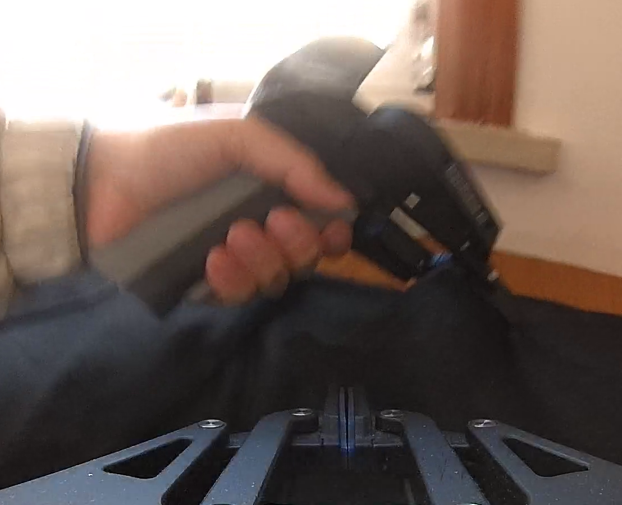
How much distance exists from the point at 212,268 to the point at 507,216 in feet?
0.989

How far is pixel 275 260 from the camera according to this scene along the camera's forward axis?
7.65 inches

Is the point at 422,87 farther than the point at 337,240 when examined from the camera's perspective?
Yes

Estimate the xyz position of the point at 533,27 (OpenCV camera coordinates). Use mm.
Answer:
(191, -208, 300)

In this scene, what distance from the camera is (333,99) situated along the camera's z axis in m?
0.196

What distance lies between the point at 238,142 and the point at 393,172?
0.074 m

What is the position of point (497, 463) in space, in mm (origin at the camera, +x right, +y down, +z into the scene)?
(34, 39, 65)

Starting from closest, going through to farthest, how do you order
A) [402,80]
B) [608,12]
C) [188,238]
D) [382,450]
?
[382,450], [188,238], [608,12], [402,80]

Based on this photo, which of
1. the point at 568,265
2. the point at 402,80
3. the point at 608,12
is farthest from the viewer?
the point at 402,80

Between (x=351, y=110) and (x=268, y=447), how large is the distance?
0.530 ft

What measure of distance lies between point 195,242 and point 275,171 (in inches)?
1.95

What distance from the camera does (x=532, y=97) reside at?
32.3cm

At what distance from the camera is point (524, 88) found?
0.324 m

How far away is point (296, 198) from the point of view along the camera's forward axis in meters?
0.199

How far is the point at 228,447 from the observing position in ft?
0.267

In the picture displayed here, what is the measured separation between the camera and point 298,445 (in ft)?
0.286

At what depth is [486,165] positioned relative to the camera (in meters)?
0.364

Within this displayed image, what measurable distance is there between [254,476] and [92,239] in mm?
152

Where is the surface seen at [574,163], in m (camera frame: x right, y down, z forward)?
(0.234, -0.086, 0.321)

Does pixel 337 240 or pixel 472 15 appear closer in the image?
pixel 337 240

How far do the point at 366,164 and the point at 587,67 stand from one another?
0.262 m

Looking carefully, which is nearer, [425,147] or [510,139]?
[425,147]

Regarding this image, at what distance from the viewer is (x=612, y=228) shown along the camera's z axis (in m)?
0.319
